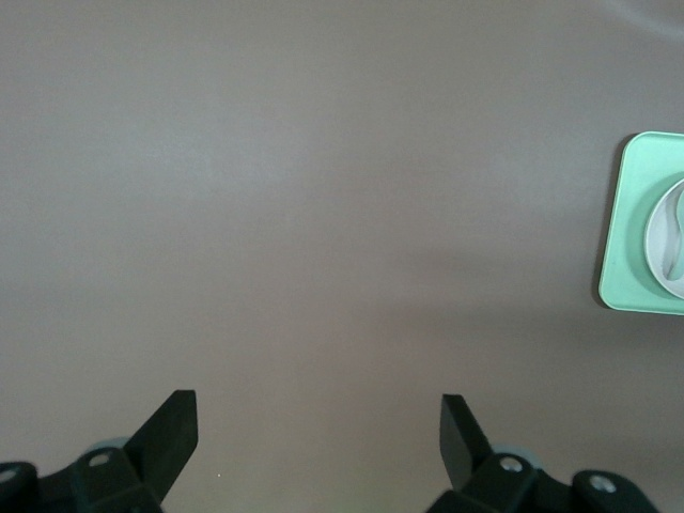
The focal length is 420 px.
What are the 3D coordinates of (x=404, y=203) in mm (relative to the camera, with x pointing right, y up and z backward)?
(87, 85, -614)

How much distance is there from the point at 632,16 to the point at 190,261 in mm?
727

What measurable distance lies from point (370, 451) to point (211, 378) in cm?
27.7

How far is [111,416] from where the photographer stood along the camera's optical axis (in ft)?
2.13

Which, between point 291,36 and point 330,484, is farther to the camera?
point 330,484

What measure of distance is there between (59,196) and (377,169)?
0.47 m

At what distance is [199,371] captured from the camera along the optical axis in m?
0.64

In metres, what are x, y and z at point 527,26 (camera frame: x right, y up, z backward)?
(0.259, 0.334, -0.583)

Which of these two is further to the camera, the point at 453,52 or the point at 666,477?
the point at 666,477

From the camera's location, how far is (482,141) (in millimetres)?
603

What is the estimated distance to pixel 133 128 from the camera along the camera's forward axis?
595mm

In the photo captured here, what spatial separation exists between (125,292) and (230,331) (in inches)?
6.65

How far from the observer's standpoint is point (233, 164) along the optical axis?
23.75 inches

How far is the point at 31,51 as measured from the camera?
0.58 meters

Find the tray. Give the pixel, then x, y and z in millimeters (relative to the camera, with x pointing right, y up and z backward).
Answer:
(626,230), at (422, 46, -616)

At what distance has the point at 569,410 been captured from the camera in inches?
25.82

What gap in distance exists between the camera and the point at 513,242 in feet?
2.04
